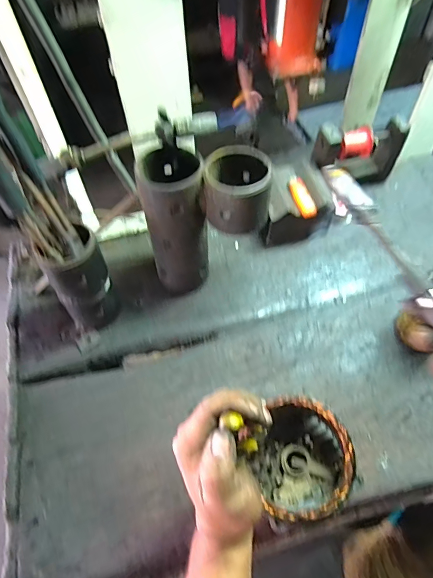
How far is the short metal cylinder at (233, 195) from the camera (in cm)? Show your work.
Opposite edges: (237, 144), (237, 235)
Real size ≈ 12.2 cm
Size in pixels = 235 - 144 = 91 px
Focal length ≈ 380 px
Depth = focal length × real size / size in pixels = 380 × 12.2 / 91 = 50.9 cm
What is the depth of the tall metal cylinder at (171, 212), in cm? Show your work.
Opposite edges: (165, 149), (175, 294)
Real size ≈ 22.0 cm
Size in pixels = √((175 - 165)² + (294 - 149)²) = 145 px
Depth = focal length × real size / size in pixels = 380 × 22.0 / 145 = 57.7 cm
